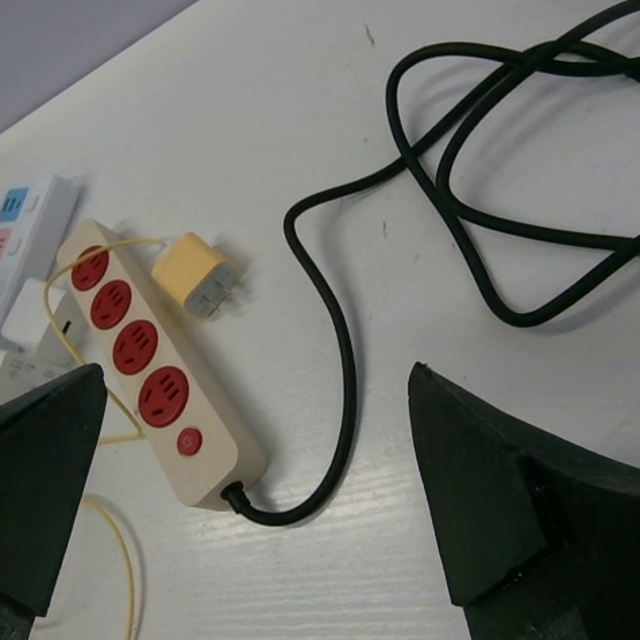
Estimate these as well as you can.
Compared to the yellow plug, is the beige strip down or up on screen?
[a] up [b] down
=> [b] down
Which horizontal direction, as seen in the wrist camera image, should the yellow plug be moved so it's aligned with the gripper?
[a] left [b] right
=> [b] right
Moving forward 8.4cm, would the gripper's fingertips go farther than the yellow plug?
[a] Yes [b] No
=> [b] No
Relative to the beige strip, is the gripper positioned on the left or the right in this image?
[a] right [b] left
=> [a] right
